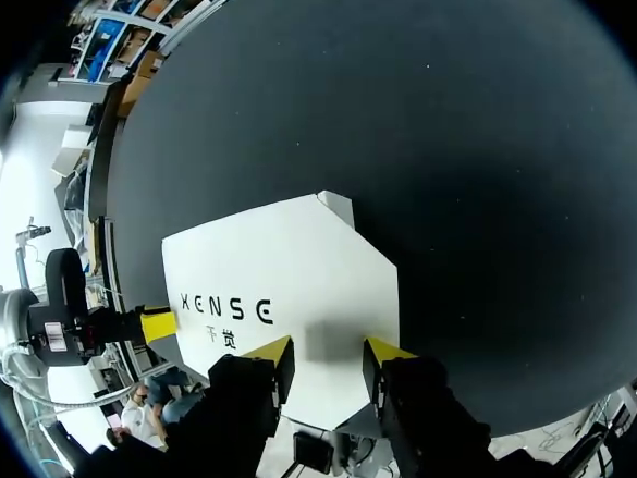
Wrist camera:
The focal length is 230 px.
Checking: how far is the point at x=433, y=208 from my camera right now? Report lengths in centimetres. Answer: 12.7 centimetres
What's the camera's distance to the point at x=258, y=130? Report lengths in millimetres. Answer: 189 millimetres
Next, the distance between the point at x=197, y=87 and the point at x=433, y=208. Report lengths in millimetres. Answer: 346 millimetres
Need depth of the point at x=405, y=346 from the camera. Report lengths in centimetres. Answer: 13.7 centimetres
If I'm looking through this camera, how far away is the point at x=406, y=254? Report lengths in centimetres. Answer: 13.6 centimetres
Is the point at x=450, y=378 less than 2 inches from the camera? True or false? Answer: false
